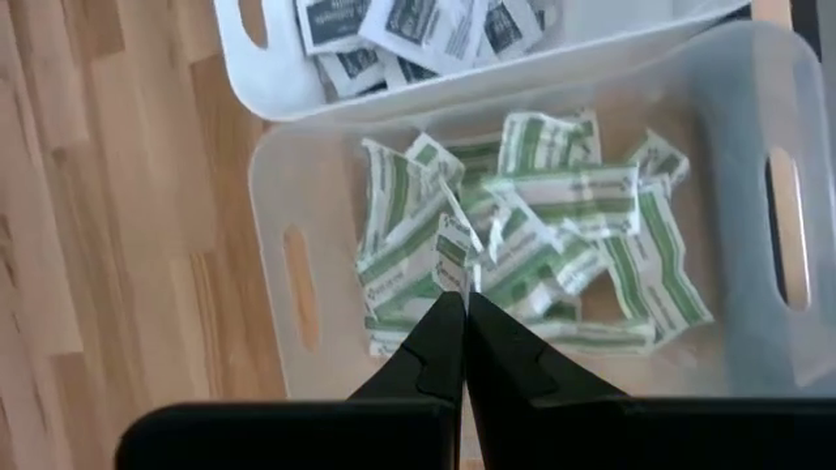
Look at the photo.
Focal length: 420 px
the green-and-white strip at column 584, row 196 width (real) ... 1.1in
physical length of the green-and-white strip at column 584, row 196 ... 1.8in
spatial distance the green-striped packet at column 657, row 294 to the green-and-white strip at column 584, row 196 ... 2.4in
